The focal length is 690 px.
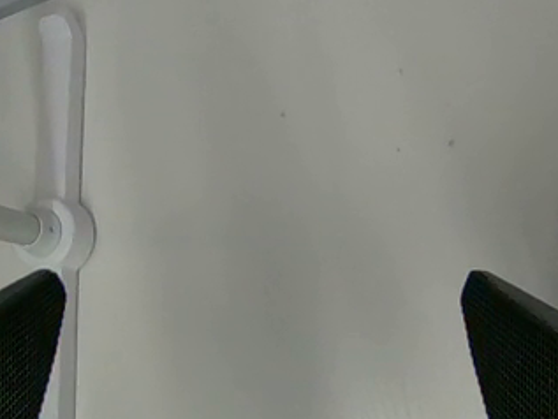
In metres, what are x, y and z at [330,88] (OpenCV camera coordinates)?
(0.037, -0.088, 0.505)

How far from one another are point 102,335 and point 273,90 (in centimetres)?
22.4

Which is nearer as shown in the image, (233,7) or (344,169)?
(344,169)

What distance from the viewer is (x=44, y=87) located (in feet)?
1.834

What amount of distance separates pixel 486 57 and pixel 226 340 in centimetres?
26.9

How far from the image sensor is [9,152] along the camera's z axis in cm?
57.2

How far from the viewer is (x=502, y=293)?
0.428 feet

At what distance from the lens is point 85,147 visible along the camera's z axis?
0.554 m

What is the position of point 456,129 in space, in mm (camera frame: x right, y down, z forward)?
(122, -55, 473)

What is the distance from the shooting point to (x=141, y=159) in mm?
537

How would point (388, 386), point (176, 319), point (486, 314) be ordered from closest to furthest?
point (486, 314) < point (388, 386) < point (176, 319)

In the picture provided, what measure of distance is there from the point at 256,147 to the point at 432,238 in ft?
0.475

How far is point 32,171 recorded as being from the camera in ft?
1.842

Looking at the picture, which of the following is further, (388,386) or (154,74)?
(154,74)

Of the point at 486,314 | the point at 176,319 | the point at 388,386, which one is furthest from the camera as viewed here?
the point at 176,319

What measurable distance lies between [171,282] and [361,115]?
0.606 feet

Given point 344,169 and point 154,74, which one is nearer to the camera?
point 344,169

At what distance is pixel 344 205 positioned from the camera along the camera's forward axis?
1.588ft

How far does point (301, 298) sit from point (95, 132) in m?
0.218

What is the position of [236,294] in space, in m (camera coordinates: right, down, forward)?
(-0.030, 0.061, 0.493)

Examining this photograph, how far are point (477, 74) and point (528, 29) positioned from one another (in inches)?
1.84

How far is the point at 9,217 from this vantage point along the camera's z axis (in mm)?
469

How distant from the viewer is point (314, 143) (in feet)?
1.638
